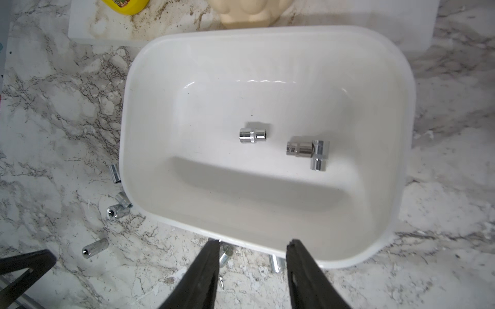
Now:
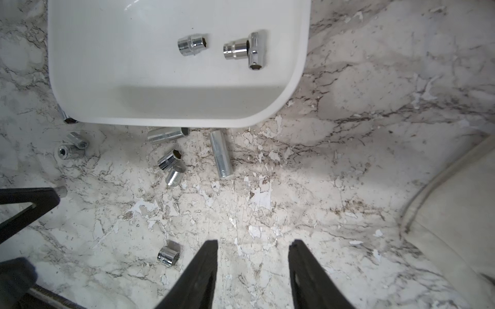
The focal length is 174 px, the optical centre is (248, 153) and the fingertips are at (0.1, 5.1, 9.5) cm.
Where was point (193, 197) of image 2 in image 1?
[239, 277]
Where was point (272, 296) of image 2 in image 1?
out of view
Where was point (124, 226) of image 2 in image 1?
[164, 290]
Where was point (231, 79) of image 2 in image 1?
[289, 172]
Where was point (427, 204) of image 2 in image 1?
out of view
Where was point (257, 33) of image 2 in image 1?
[324, 142]
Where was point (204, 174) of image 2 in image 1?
[252, 257]
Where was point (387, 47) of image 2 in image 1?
[458, 171]
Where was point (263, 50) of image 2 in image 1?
[327, 157]
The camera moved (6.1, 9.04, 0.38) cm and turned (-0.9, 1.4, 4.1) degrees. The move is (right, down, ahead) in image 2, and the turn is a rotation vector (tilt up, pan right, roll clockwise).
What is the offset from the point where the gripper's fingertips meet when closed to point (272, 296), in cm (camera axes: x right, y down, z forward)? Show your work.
Same point in image 1: out of view, so can't triangulate
Depth by eye ≈ 19.3 cm
Right of the camera ≈ 2.7 cm
Down from the camera ≈ 14.8 cm
Offset = (right, down, depth) − fingertips = (2.7, 14.8, 19.3) − (0.1, 5.1, 9.5) = (2.6, 9.7, 9.8) cm
Would closing now pinch that exact spot? no
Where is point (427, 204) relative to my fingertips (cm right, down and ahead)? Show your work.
Same point in image 1: out of view, so can't triangulate
Depth by eye ≈ 15.1 cm
Right of the camera ≈ 15.6 cm
Down from the camera ≈ 4.2 cm
Offset = (right, down, depth) − fingertips = (15.6, 4.2, 15.1) − (0.1, 5.1, 9.5) = (15.5, -0.9, 5.6) cm
Would closing now pinch that exact spot? no
